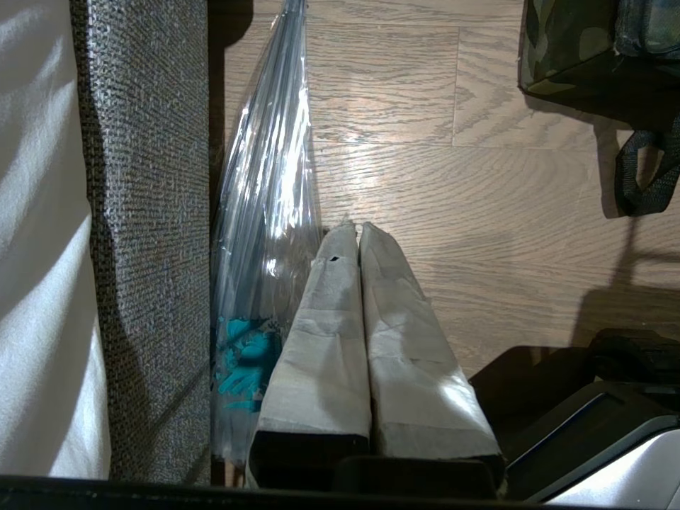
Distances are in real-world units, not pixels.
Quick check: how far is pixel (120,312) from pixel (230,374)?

Going straight from pixel (120,312) to pixel (230,374) covers 24.8 centimeters.

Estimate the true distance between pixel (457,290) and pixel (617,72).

Measured point to point, pixel (457,290) and pixel (617,72) are 27.1 centimeters apart.

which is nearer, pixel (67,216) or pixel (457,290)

Comparing pixel (67,216) with pixel (457,290), the nearer to the camera is pixel (67,216).

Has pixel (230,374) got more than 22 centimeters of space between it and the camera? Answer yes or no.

Yes.

